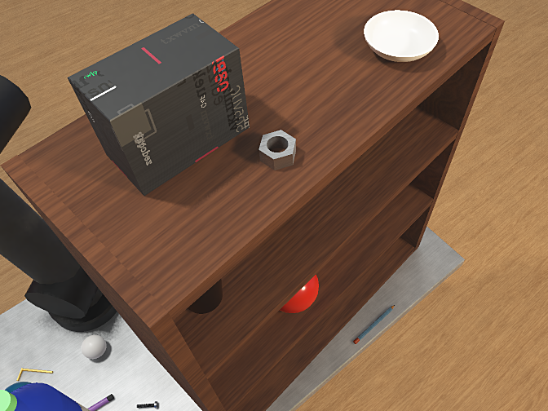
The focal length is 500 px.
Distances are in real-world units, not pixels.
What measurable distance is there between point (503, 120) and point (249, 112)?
2211 millimetres

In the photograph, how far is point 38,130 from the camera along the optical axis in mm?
2488

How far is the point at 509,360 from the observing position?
1.74 m

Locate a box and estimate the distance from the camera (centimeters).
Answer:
[165,100], 41.0 centimeters

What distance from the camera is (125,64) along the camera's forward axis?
421 mm

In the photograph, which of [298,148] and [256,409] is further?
[256,409]

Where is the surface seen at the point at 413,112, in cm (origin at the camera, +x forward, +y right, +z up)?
(75.2, 21.2, 14.1)

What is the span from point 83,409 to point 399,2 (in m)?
0.72

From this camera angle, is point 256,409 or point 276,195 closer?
point 276,195

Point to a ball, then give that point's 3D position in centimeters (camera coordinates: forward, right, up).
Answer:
(94, 346), at (91.9, -32.1, -25.4)

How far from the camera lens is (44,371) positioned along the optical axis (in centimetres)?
93.6

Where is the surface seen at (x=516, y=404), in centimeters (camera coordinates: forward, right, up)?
(166.0, 82.6, -67.6)

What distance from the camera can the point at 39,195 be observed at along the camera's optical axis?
1.554 ft

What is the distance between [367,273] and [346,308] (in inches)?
3.41

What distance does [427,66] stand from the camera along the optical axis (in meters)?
0.55

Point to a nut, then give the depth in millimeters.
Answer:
(276, 143), 487 millimeters

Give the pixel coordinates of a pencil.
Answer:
[373,324]

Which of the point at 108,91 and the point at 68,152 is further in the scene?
the point at 68,152

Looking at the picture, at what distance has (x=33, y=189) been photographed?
1.567 ft

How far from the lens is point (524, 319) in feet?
5.98

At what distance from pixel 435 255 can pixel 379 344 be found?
87.5 centimetres
